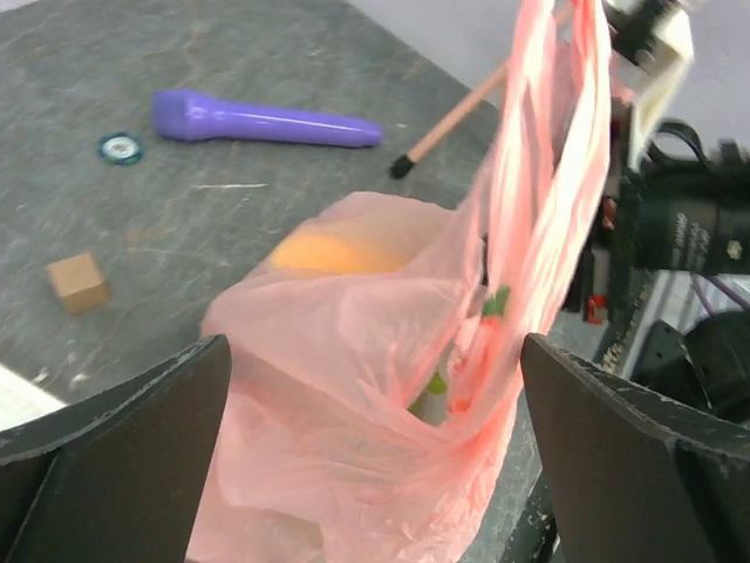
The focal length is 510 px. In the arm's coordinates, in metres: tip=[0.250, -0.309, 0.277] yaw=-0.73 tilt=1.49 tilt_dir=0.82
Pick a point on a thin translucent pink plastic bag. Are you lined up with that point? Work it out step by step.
Thin translucent pink plastic bag: pixel (347, 483)
Spot straight below the gripper: (280, 514)
Gap right in the image: about 0.007 m
Gap up in the image: about -0.023 m (measured parallel to the ground, though from here the point appears above the landing spot)
Image right, in the arm's axes = (cos(yaw), sin(yaw)) = (cos(-0.73), sin(-0.73)) = (0.745, -0.667)
Image up, in the arm's axes = (-sin(yaw), cos(yaw)) = (0.667, 0.745)
Move = gap right * image right + gap up * image up = 0.007 * (0.745, -0.667) + (-0.023) * (0.667, 0.745) = (-0.010, -0.022) m
Goal = tip + move = (0.250, -0.309) + (-0.010, -0.022) = (0.240, -0.331) m
Length of the move = sqrt((-0.010)^2 + (-0.022)^2) = 0.024 m
Lined up (within 0.02 m)? 0.024 >= 0.02, so no
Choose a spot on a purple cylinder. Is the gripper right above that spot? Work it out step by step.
Purple cylinder: pixel (192, 116)
Spot straight below the gripper: (280, 514)
Gap right in the image: about -0.123 m
Gap up in the image: about 0.328 m
Image right, in the arm's axes = (cos(yaw), sin(yaw)) = (cos(-0.73), sin(-0.73)) = (0.745, -0.667)
Image up, in the arm's axes = (-sin(yaw), cos(yaw)) = (0.667, 0.745)
Move = gap right * image right + gap up * image up = -0.123 * (0.745, -0.667) + 0.328 * (0.667, 0.745) = (0.127, 0.326) m
Goal = tip + move = (0.250, -0.309) + (0.127, 0.326) = (0.377, 0.017) m
Length of the move = sqrt(0.127^2 + 0.326^2) = 0.350 m
Lined up (within 0.02 m)? 0.350 >= 0.02, so no
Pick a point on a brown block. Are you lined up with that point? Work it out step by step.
Brown block: pixel (75, 276)
Spot straight below the gripper: (280, 514)
Gap right in the image: about -0.171 m
Gap up in the image: about 0.149 m
Image right, in the arm's axes = (cos(yaw), sin(yaw)) = (cos(-0.73), sin(-0.73)) = (0.745, -0.667)
Image up, in the arm's axes = (-sin(yaw), cos(yaw)) = (0.667, 0.745)
Move = gap right * image right + gap up * image up = -0.171 * (0.745, -0.667) + 0.149 * (0.667, 0.745) = (-0.028, 0.225) m
Goal = tip + move = (0.250, -0.309) + (-0.028, 0.225) = (0.222, -0.084) m
Length of the move = sqrt((-0.028)^2 + 0.225^2) = 0.227 m
Lined up (within 0.02 m)? 0.227 >= 0.02, so no
